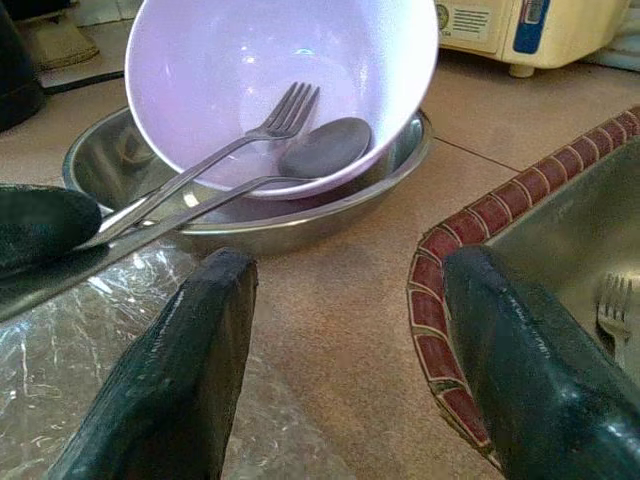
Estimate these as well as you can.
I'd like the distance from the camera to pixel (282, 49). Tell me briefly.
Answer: Roughly 8.8 inches.
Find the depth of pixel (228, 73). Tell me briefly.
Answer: Around 8.6 inches.
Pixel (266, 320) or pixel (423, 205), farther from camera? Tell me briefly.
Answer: Pixel (423, 205) is the more distant one.
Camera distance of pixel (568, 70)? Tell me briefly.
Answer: Close to 12.9 inches.
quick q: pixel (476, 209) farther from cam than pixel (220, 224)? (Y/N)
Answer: Y
